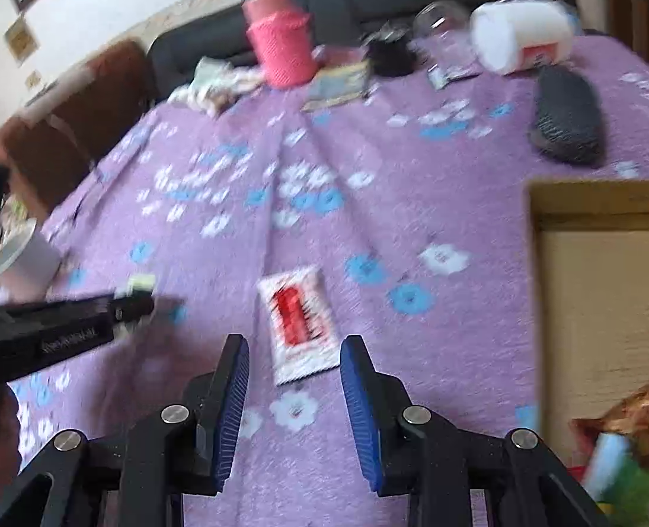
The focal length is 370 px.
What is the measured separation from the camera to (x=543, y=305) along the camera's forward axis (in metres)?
0.173

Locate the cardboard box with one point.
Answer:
(629, 196)

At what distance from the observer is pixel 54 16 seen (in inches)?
51.63

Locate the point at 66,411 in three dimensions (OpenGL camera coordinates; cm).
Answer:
(-19.2, -11.6, -20.8)

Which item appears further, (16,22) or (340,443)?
(16,22)

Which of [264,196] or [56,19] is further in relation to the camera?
[56,19]

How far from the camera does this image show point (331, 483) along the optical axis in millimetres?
148

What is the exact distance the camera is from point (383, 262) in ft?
0.734

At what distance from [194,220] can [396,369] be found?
0.230 m

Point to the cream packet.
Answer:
(141, 283)

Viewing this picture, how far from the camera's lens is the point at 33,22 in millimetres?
1314

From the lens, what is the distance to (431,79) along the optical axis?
382 mm

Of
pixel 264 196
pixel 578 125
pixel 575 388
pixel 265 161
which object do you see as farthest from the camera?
pixel 265 161

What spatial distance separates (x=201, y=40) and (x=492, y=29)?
142.1 cm

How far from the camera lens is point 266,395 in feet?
0.616

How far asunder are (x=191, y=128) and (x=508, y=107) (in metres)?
0.439

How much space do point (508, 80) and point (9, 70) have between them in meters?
2.921

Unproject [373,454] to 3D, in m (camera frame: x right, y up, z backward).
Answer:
(0.012, -0.043, -0.074)

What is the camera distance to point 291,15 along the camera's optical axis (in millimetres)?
415
